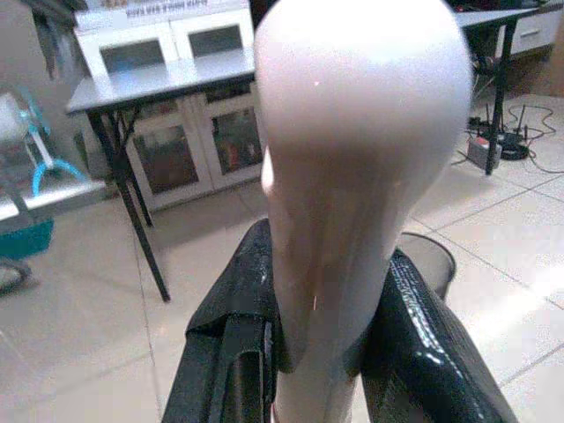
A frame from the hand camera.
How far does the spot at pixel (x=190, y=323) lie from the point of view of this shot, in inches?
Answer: Looks like 2.6in.
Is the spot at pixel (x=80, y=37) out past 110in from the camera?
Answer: No.
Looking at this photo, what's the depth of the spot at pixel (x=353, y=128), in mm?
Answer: Close to 44mm.
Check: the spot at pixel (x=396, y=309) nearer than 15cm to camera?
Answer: Yes.
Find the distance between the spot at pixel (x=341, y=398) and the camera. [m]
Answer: Depth: 0.079m.
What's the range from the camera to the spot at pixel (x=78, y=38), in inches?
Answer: Looks like 48.2in.
